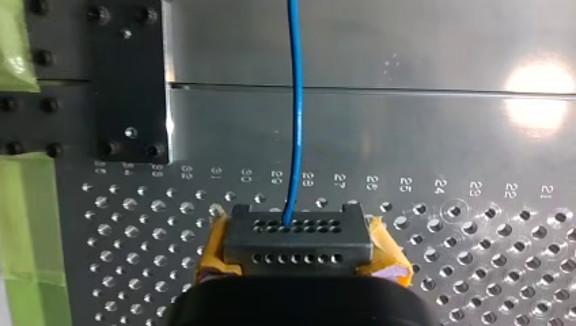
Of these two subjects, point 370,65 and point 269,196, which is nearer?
point 370,65

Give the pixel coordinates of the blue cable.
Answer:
(298,102)

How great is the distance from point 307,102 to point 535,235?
15.9cm

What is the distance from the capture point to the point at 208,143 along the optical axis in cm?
26.1

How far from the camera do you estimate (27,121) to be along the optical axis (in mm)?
274

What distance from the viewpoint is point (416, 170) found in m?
0.247

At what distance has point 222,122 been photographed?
0.256 metres

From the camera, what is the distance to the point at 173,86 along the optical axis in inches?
10.11

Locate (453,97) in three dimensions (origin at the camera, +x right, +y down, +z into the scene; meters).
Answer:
(0.093, -0.044, 0.234)

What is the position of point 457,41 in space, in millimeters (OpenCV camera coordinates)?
(92, -73, 227)

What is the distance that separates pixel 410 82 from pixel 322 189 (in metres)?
0.082

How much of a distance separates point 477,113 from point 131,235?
0.236 m

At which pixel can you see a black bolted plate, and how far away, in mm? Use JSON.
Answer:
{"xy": [129, 82], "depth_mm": 255}

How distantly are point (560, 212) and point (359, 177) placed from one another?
0.118 metres

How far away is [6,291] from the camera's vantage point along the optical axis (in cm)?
31.1

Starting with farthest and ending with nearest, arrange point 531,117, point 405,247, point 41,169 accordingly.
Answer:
point 41,169, point 405,247, point 531,117

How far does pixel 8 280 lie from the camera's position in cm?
30.7

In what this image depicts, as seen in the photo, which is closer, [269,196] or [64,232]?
[269,196]

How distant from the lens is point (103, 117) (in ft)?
0.862
